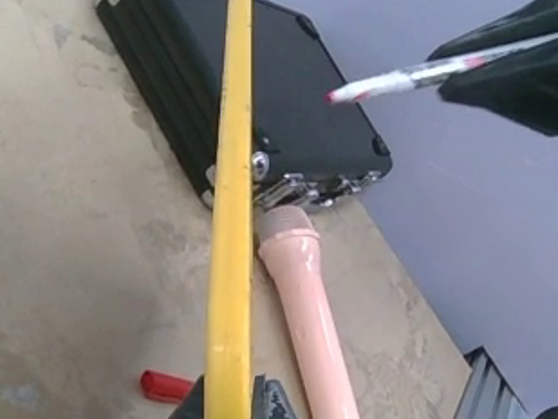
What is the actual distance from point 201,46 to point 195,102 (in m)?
0.045

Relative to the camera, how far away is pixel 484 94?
322 mm

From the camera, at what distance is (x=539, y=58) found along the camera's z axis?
1.010 feet

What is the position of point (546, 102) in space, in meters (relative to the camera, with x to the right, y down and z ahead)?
(0.126, -0.050, 0.337)

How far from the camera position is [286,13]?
763 mm

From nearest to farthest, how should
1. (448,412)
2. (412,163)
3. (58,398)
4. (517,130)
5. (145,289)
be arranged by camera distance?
(58,398)
(145,289)
(448,412)
(517,130)
(412,163)

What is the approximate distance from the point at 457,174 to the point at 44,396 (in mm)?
569

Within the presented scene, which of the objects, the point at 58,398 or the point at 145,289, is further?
the point at 145,289

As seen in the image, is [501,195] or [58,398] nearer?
[58,398]

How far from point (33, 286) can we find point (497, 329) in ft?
1.933

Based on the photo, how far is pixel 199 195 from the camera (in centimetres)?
54.6

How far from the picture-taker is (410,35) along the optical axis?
78.6cm

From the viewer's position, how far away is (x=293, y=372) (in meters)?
0.507

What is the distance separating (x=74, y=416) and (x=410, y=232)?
552mm

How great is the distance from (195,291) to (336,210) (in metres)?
0.295

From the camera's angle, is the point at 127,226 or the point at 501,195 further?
the point at 501,195

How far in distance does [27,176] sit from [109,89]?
0.141 metres

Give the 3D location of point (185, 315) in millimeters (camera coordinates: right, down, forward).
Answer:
(-61, 69, 454)

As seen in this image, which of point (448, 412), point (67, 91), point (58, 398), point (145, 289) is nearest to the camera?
point (58, 398)

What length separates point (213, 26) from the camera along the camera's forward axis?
586 mm

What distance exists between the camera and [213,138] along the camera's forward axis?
0.532 metres

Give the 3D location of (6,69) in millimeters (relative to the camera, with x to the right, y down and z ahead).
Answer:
(-173, -88, 455)

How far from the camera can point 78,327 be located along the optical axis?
378 millimetres
